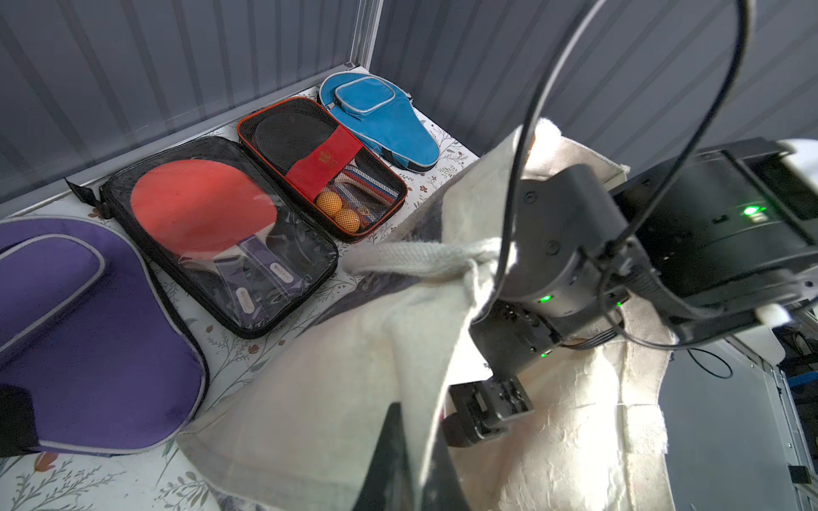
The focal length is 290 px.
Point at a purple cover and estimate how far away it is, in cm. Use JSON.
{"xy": [87, 331], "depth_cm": 29.3}
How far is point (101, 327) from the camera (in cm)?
29.8
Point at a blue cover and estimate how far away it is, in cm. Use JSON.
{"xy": [377, 115], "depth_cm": 58.4}
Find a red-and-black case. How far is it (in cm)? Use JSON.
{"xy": [324, 163], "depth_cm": 47.7}
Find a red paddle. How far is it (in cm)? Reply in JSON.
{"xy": [212, 220], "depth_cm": 37.5}
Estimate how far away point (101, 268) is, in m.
0.313
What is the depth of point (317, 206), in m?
0.437
